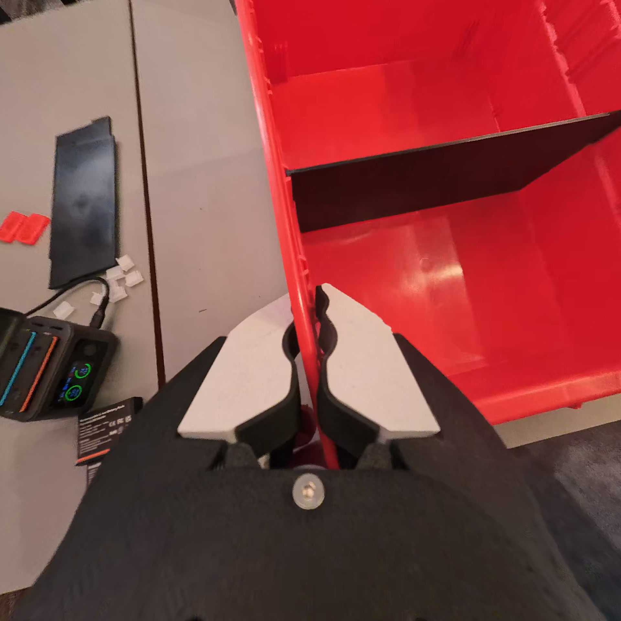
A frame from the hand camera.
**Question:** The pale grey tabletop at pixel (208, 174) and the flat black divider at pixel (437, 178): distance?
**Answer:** 23 cm

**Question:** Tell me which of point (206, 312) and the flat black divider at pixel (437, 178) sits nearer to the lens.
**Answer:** the flat black divider at pixel (437, 178)

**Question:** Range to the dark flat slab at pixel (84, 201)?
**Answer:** 30 cm

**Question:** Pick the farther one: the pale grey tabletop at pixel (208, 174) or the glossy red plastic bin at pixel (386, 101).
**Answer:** the pale grey tabletop

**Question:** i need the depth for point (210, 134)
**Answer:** 30 cm

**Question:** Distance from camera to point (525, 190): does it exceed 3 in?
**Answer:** yes

